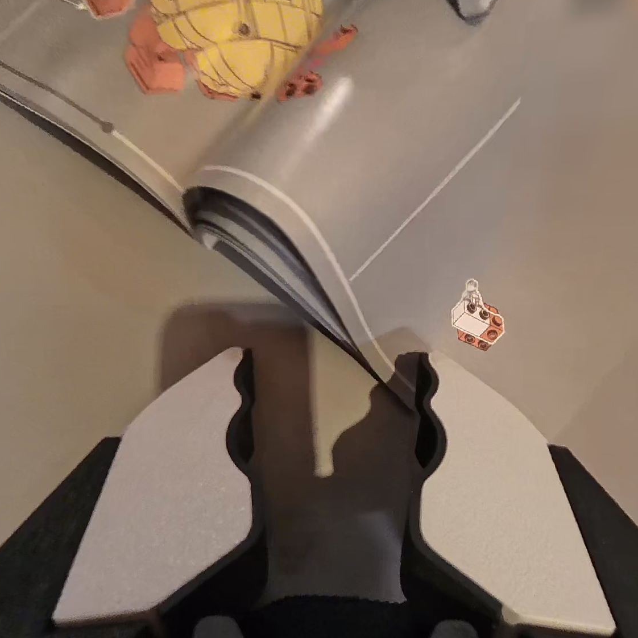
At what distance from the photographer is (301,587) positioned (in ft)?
0.428

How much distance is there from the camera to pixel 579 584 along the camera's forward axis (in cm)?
6.0

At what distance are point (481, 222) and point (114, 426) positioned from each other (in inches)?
5.53

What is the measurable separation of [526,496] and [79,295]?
14.6cm

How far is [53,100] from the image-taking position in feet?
0.485

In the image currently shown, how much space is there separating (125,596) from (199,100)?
5.38 inches

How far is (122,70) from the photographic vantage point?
0.150 m

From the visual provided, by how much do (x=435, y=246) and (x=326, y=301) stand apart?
5.2 centimetres

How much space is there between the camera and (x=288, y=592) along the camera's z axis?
130 millimetres

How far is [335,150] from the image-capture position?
0.386 ft

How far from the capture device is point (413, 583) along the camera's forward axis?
0.069 meters

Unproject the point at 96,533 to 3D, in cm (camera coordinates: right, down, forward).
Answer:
(-3.5, 3.4, 6.9)

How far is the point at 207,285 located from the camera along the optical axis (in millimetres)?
159

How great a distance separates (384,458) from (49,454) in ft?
0.346

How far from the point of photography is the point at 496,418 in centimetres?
9.6

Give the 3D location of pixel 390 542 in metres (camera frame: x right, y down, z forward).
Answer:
(0.023, 0.071, 0.135)

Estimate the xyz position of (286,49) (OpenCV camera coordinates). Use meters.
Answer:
(-0.009, -0.083, 0.160)
